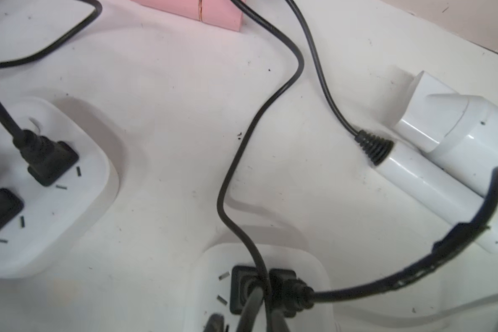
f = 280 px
(1) To bring the black plug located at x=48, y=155 to the middle of the view, should the image content be dragged left or right?
Solution: right
(2) Which of the white power strip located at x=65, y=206 or the black plug has the larger y coordinate if y increases upward in the image?
Solution: the black plug
